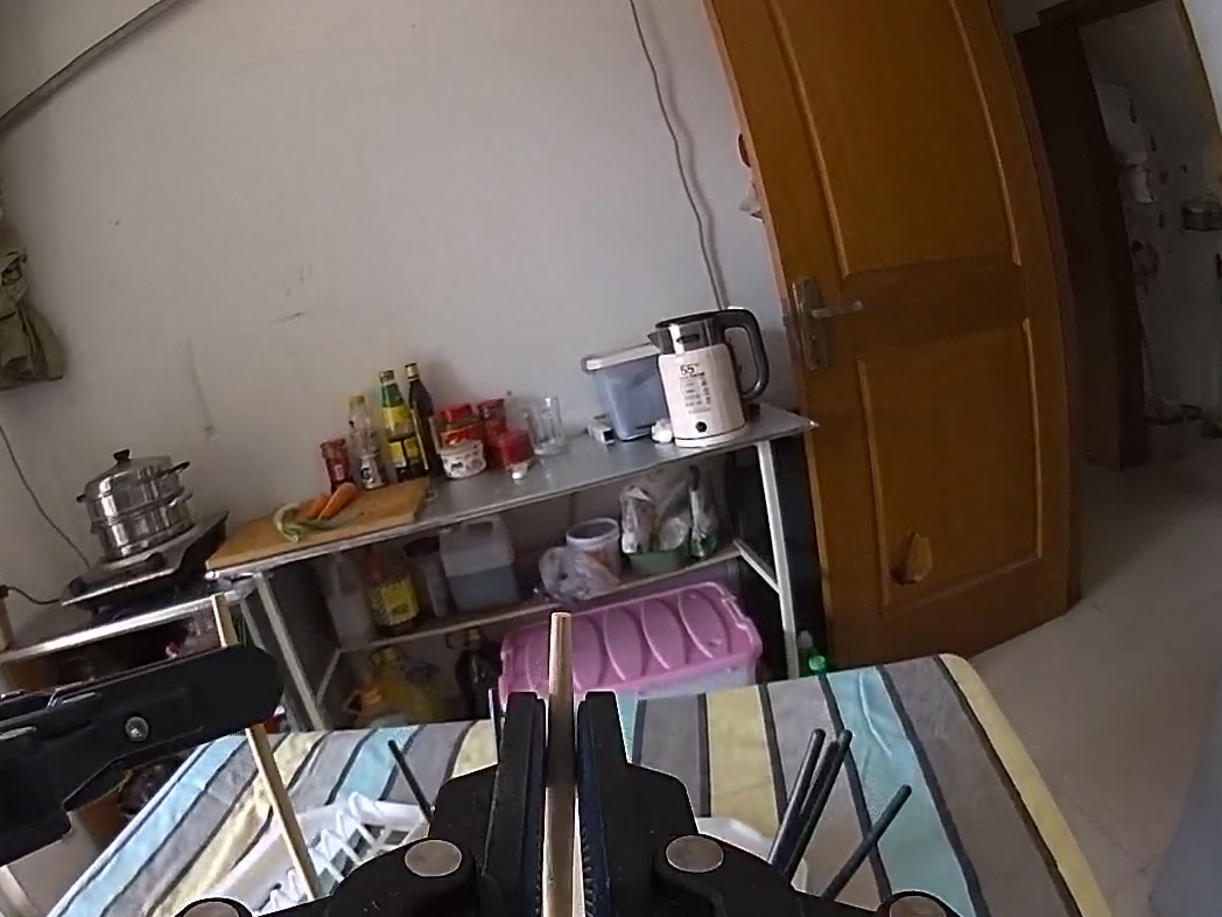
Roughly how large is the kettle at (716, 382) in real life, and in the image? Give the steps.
Real span ≈ 23.9 cm
Edges: (700, 312), (730, 438)
Span in pixels = √((730 - 700)² + (438 - 312)²) = 130 px
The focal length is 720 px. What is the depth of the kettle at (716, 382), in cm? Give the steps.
Distance = focal length · real span / span in pixels = 720 · 23.9 / 130 = 132.4 cm
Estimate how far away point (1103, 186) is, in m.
2.065
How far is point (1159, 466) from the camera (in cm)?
227.6
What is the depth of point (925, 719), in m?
0.467
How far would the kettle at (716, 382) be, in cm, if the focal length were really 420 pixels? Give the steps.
Distance = focal length · real span / span in pixels = 420 · 23.9 / 130 = 77.2 cm
